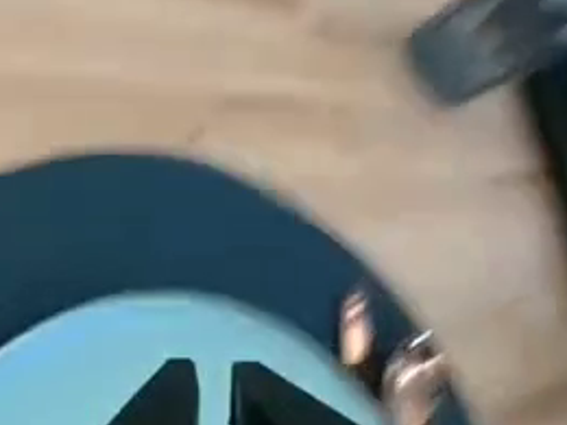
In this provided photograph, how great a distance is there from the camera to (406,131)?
1.583 ft

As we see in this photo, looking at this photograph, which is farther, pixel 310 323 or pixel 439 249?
pixel 439 249

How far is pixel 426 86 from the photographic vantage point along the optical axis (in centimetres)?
50.7

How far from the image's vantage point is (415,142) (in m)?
0.485

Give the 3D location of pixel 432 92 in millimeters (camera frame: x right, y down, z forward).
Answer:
(97, -80, 508)

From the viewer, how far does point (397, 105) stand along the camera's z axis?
0.485m

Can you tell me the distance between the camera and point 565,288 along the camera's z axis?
1.793ft

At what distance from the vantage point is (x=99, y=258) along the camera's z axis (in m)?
0.300

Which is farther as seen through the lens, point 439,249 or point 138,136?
point 439,249

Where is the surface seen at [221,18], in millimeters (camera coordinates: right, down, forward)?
(-36, -108, 404)

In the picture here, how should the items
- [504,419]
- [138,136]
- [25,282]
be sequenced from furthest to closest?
1. [504,419]
2. [138,136]
3. [25,282]

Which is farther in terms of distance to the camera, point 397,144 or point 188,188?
point 397,144

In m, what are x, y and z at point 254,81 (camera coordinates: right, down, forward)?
(-0.018, -0.072, 0.403)

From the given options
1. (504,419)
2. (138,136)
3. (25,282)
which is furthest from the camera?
(504,419)

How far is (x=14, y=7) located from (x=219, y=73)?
0.115 meters

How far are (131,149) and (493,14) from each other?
26.1cm

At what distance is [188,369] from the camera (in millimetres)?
98

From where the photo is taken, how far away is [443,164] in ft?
1.635

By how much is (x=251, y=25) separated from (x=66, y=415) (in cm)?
25.5

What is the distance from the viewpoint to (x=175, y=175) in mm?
343

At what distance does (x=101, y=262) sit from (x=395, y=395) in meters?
0.185

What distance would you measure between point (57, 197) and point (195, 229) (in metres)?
0.071

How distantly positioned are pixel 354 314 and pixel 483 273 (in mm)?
129
